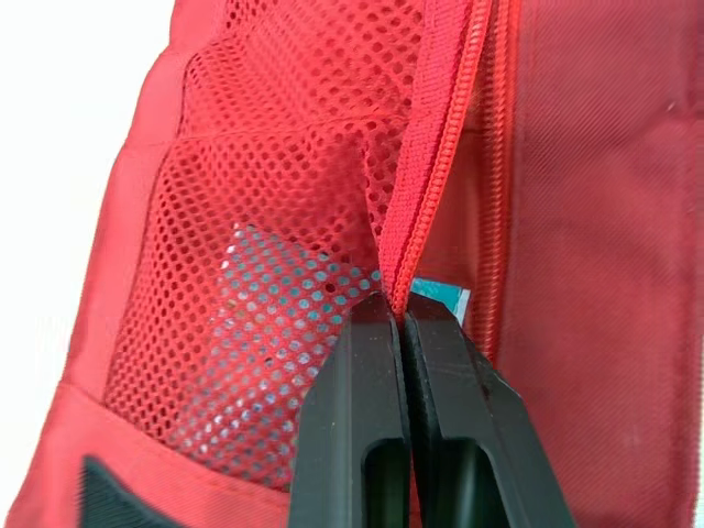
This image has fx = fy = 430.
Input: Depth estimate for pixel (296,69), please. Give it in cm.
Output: 11.6
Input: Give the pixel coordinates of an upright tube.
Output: not in frame
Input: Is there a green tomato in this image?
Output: nope
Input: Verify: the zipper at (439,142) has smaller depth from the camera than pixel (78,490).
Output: yep
